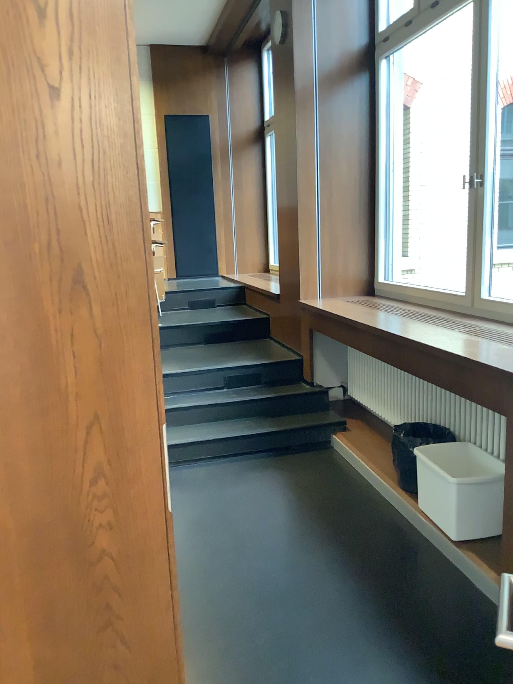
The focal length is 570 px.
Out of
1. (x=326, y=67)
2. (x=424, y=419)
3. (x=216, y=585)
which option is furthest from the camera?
(x=326, y=67)

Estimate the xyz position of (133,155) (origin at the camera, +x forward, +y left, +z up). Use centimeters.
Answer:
(114, 25, 36)

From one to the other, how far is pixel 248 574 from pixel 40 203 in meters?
1.96

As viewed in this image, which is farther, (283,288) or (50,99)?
(283,288)

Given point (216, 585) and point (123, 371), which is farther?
point (216, 585)

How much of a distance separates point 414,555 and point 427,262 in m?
2.79

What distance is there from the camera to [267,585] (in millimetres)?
2441

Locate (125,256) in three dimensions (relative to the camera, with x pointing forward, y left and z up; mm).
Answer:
(1180, 269, 162)

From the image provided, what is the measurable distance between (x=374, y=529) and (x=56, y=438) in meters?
2.09

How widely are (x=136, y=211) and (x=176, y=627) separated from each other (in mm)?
1001

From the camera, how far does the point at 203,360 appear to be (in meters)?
4.84

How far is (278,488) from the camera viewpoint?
3.37 metres

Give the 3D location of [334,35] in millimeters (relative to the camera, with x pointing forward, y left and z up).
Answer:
(4191, -579, 2209)

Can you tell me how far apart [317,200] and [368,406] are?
1.62 meters

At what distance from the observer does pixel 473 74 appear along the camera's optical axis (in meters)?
3.08

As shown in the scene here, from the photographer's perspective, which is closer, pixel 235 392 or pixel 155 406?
pixel 155 406

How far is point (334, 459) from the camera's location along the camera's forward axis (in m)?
3.78

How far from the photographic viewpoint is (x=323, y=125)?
4.32 metres

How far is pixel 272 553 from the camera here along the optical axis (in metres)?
2.69

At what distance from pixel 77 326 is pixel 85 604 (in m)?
0.64

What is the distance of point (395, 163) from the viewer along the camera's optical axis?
443 centimetres

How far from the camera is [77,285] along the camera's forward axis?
1178 mm

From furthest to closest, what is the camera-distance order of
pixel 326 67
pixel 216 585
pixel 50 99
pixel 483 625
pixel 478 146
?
pixel 326 67, pixel 478 146, pixel 216 585, pixel 483 625, pixel 50 99
